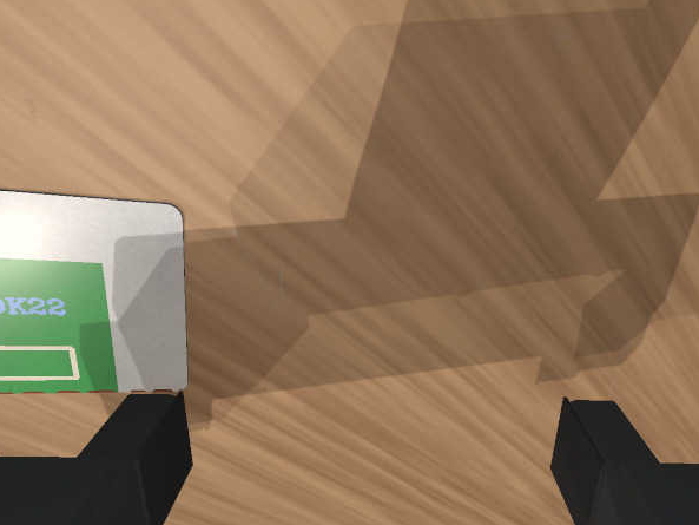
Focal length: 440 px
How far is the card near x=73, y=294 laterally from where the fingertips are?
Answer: My estimate is 6.6 centimeters to the left.
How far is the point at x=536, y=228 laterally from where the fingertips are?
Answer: My estimate is 4.2 centimeters to the right.
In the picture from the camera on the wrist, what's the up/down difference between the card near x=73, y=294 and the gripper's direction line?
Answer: Shift 4.2 centimeters up to line up.
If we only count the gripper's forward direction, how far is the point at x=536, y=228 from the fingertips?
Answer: 1.5 centimeters more.
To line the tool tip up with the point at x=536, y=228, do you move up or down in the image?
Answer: Up in the wrist-cam view.
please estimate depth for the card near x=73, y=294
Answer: 9.8 centimeters, roughly.
